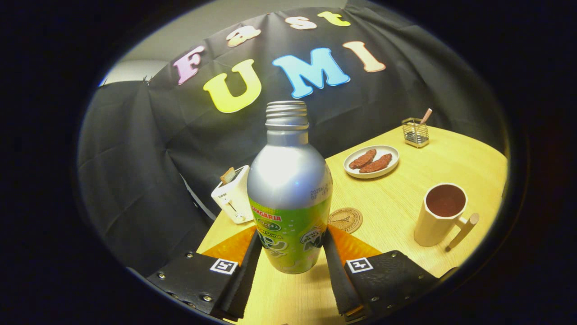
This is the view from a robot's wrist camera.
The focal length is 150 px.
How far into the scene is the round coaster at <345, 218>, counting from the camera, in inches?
12 in
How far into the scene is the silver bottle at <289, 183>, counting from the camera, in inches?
3 in
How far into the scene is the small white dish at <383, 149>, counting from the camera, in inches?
19 in
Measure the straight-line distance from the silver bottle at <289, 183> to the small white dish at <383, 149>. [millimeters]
545 mm
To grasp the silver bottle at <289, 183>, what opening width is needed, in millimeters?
56 mm
